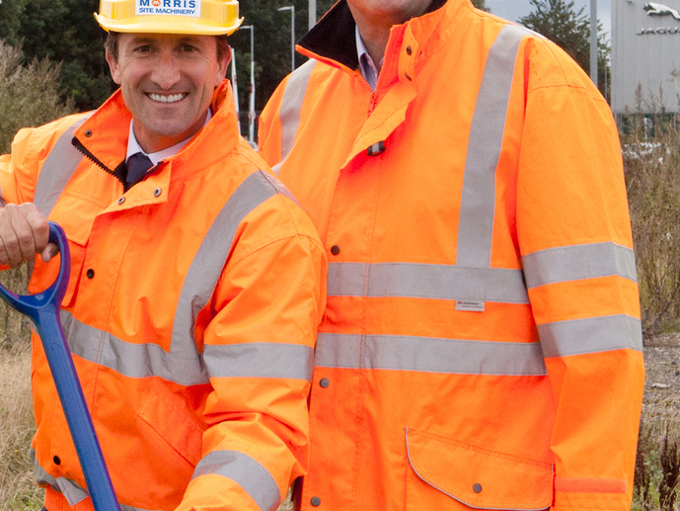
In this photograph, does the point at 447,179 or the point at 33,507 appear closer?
the point at 447,179

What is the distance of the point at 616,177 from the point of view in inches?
103

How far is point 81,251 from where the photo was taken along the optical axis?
8.49ft

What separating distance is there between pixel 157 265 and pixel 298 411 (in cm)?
39

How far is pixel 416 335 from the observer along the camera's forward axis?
2.57m

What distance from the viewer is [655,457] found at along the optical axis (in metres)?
5.99

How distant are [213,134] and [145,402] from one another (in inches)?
20.9

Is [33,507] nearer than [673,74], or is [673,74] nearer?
[33,507]

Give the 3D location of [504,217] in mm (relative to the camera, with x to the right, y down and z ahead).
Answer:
(301, -66, 2588)

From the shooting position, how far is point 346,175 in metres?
2.69

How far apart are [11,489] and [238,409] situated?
11.5ft

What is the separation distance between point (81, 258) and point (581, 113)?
3.19ft

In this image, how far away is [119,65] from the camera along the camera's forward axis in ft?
8.53

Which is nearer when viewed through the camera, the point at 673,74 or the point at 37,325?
the point at 37,325

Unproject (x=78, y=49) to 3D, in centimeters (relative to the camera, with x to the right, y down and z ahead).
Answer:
(-1005, -792, 5143)

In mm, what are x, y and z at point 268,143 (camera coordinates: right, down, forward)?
(-160, -245, 2998)

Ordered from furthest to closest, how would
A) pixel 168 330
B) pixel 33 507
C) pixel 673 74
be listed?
pixel 673 74, pixel 33 507, pixel 168 330

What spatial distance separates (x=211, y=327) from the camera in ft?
7.98

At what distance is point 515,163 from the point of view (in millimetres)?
2601

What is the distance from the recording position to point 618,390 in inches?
97.3

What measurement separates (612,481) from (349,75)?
0.97 meters

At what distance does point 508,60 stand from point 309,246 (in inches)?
20.7

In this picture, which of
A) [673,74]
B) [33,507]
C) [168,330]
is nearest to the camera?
[168,330]
